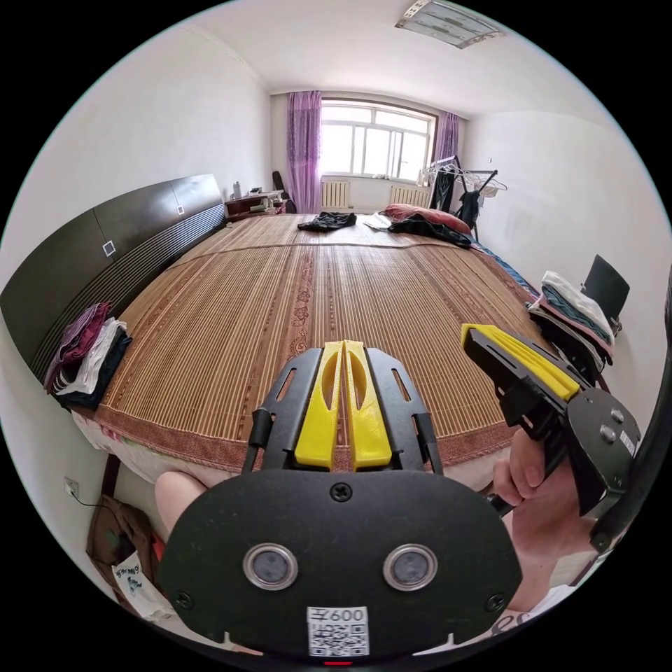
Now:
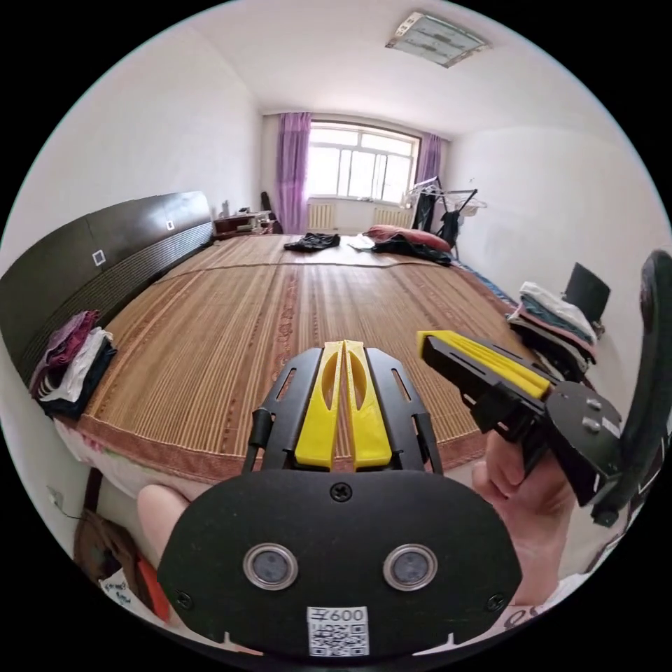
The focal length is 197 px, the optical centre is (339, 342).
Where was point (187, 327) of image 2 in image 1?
[202, 312]
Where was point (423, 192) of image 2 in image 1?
[441, 171]
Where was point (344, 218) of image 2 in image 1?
[360, 196]
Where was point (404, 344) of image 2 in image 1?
[422, 330]
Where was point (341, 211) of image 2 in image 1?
[357, 189]
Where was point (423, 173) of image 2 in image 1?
[440, 152]
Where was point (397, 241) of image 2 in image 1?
[415, 221]
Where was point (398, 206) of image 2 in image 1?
[415, 184]
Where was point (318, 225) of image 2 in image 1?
[333, 203]
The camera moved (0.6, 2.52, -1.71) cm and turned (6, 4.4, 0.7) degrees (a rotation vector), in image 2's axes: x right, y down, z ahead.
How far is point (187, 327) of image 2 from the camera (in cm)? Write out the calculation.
Same point in image 1: (202, 312)
Lens distortion: too large to triangulate
Depth by eye ≈ 92.8 cm
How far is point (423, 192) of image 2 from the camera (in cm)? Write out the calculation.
Same point in image 1: (441, 171)
Lens distortion: too large to triangulate
Depth by eye ≈ 389.6 cm
